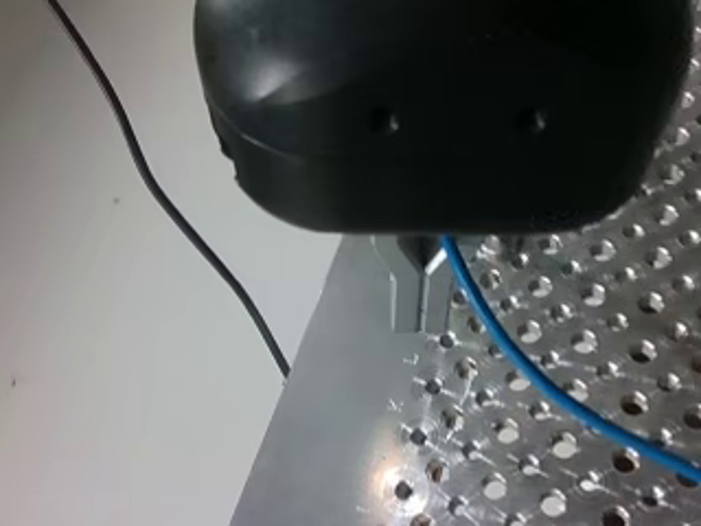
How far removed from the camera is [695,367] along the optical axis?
23.2 cm

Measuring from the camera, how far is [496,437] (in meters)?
0.24

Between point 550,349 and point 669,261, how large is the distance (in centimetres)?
5.7

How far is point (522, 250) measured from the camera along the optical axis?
0.27m

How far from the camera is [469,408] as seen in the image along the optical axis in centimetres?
24.7

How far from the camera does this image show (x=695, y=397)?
0.738 ft

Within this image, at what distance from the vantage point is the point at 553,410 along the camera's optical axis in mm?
237

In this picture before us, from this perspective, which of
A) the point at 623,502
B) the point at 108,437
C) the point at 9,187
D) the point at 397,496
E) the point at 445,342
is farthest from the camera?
the point at 9,187

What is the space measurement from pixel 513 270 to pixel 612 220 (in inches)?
1.74

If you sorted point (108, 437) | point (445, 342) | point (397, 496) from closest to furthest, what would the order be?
point (397, 496) → point (445, 342) → point (108, 437)

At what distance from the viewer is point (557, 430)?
9.19 inches

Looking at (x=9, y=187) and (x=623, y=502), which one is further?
(x=9, y=187)

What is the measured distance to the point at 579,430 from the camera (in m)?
0.23

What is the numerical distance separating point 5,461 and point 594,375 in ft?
3.40

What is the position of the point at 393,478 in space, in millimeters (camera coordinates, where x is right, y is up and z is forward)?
(16, -79, 242)

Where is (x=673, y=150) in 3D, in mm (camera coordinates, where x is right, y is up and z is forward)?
(135, 47, 276)

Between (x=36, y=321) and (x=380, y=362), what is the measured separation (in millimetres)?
1043

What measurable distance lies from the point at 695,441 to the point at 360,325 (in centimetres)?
13.1

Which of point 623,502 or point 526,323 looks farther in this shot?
point 526,323

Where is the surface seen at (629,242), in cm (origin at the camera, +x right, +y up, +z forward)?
(11.0, 0.8, 26.1)

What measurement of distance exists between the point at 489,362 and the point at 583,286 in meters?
0.05

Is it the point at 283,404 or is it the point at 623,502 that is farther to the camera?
the point at 283,404

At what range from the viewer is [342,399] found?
10.37 inches
